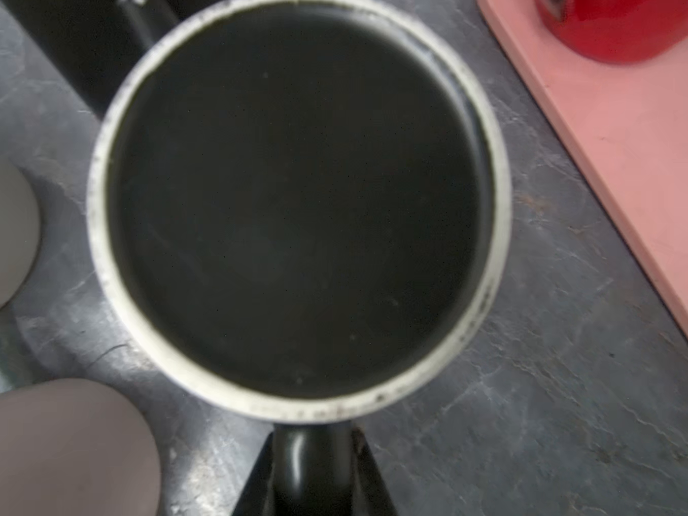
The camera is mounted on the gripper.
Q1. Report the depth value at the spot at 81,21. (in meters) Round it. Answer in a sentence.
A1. The range from the camera to the spot at 81,21 is 0.10 m.

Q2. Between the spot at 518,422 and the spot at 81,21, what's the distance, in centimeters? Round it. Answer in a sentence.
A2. The actual distance between the spot at 518,422 and the spot at 81,21 is close to 21 cm.

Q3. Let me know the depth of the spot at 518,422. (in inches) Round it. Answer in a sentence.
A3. The spot at 518,422 is at a depth of 6 in.

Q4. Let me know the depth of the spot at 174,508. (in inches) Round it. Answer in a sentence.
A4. The estimated depth of the spot at 174,508 from the camera is 5 in.

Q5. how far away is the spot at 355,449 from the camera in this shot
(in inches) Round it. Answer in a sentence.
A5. Looking through the camera, the spot at 355,449 is about 3 in away.

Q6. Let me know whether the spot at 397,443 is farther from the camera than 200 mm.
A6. No

